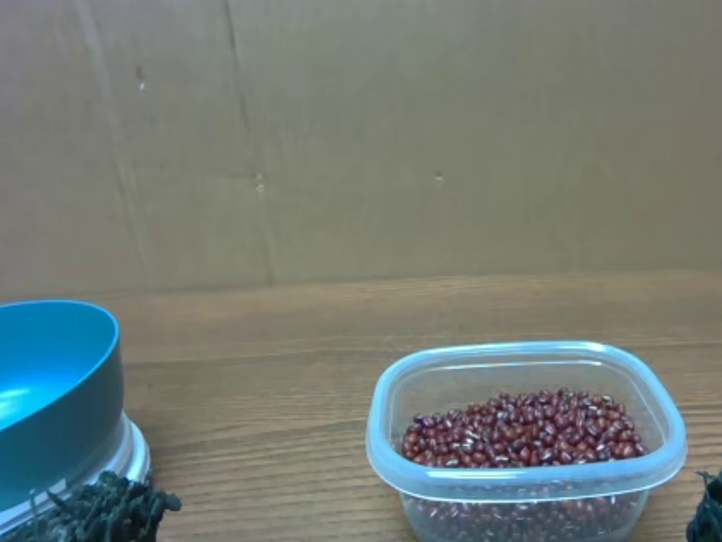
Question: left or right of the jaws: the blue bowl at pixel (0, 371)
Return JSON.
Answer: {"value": "left"}

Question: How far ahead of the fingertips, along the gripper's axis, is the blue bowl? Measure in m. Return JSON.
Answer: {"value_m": 0.241}

